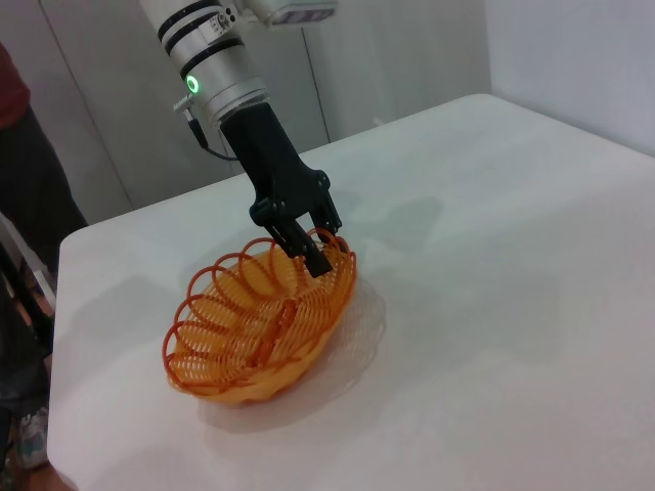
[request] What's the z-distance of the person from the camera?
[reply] The person sits 1.272 m from the camera.
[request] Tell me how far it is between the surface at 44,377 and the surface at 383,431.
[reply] Taking depth into account, the surface at 44,377 and the surface at 383,431 are 1.537 m apart.
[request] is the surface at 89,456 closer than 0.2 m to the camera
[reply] no
